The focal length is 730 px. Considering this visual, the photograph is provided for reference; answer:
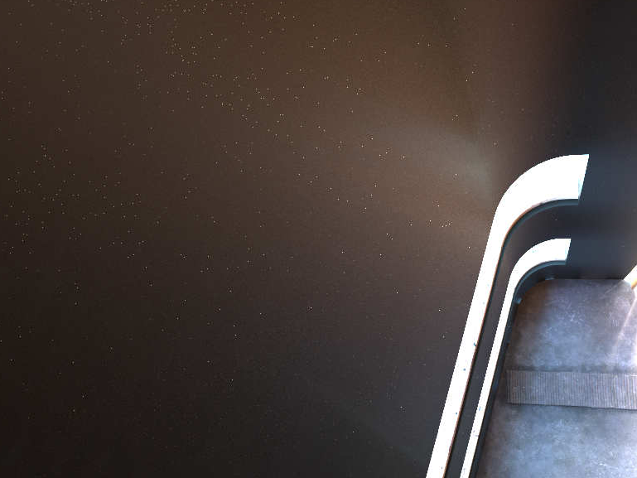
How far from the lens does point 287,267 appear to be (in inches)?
61.2

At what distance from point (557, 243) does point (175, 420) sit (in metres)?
10.3

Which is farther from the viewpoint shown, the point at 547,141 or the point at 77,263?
the point at 547,141

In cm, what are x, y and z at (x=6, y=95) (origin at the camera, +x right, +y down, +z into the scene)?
(-30, -14, 72)

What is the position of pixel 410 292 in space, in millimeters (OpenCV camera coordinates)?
(358, 206, 2861)

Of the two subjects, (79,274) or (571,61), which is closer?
(79,274)

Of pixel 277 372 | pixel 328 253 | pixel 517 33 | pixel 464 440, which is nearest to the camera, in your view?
pixel 277 372

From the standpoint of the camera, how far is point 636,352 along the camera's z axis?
10.4 meters

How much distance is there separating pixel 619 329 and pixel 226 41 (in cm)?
1056

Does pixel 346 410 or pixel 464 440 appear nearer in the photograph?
pixel 346 410

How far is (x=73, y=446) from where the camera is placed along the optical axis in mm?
1011

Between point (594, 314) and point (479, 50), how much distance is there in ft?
28.6

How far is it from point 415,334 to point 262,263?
73.9 inches

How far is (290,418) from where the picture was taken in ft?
6.06

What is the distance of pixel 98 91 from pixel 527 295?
1071 cm

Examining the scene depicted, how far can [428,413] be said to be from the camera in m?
4.21

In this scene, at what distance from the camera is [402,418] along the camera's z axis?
3421mm

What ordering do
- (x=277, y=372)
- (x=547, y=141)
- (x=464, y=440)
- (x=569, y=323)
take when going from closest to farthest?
1. (x=277, y=372)
2. (x=547, y=141)
3. (x=464, y=440)
4. (x=569, y=323)

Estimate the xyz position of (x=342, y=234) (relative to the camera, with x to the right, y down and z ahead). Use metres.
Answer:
(0.06, -0.01, 1.85)

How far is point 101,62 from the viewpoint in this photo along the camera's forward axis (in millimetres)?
825

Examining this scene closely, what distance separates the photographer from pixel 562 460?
10427 millimetres

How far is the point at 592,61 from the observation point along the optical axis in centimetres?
346

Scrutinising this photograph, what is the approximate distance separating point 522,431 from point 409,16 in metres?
9.71
